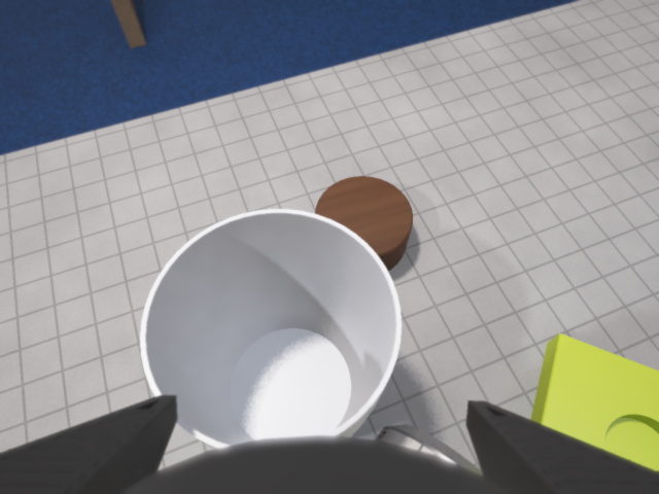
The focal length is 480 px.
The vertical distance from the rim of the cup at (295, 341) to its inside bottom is 7.6 cm.
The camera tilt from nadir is 30 deg.
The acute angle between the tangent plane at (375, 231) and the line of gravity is 90 deg.
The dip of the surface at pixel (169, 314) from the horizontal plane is 89 deg.
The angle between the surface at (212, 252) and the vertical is 1 deg.
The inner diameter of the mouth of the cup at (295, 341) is 6.7 cm.
